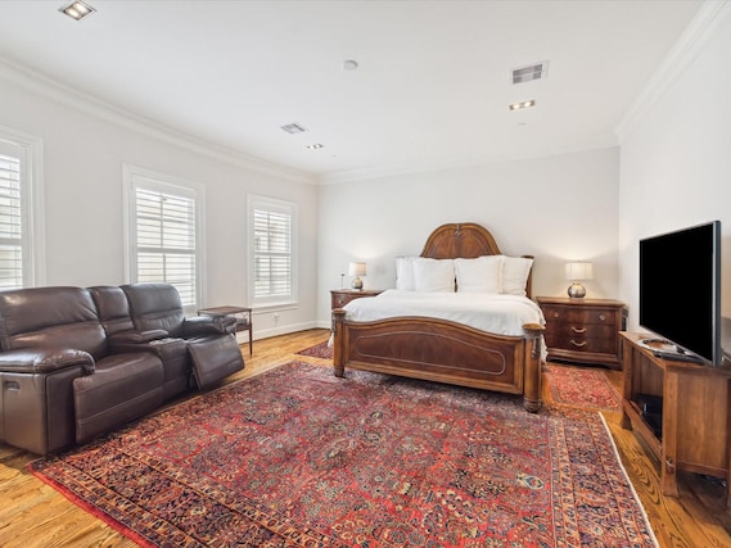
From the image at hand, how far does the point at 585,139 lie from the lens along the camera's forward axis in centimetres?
443

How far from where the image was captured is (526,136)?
14.2 feet

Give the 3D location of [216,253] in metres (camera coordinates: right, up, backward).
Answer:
(-2.07, 0.28, -4.54)

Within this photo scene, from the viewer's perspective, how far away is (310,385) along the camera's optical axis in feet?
10.6

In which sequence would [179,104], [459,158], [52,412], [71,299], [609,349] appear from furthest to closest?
[459,158]
[609,349]
[179,104]
[71,299]
[52,412]

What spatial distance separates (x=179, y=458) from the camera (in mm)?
1990

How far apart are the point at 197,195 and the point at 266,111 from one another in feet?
5.08

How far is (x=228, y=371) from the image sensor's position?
10.5 feet

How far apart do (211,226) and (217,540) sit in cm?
383

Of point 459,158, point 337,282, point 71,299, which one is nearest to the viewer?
point 71,299

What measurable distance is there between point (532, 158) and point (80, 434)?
561cm

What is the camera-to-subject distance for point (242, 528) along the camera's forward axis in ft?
4.84

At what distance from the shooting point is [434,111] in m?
3.58

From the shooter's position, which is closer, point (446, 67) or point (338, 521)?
point (338, 521)

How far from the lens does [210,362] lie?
2988 millimetres

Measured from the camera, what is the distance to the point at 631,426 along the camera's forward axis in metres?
2.47

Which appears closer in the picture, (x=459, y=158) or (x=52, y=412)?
(x=52, y=412)

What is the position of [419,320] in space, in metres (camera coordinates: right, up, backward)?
(0.50, -0.44, -3.20)

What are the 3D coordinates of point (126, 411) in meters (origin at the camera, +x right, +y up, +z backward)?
(-1.70, -0.98, -2.30)

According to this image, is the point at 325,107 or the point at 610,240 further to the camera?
the point at 610,240

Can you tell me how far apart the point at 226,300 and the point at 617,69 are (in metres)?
4.90

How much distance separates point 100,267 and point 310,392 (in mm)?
2464

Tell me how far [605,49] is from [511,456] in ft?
9.72
